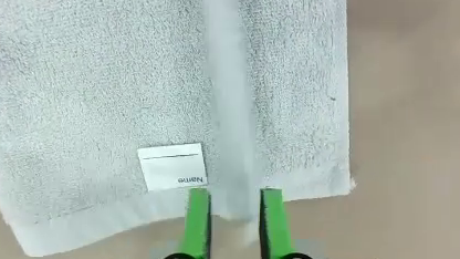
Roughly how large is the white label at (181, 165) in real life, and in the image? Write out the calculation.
Real span ≈ 3.2 cm
Edges: (142, 170), (204, 163)
Span in the image = √((204 - 142)² + (170 - 163)²) = 62 px
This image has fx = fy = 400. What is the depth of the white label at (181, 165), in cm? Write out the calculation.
Distance from the camera = focal length × real span / span in the image = 400 × 3.2 / 62 = 20.6 cm
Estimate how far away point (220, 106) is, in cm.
19.0
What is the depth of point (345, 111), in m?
0.19
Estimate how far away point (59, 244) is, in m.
0.22
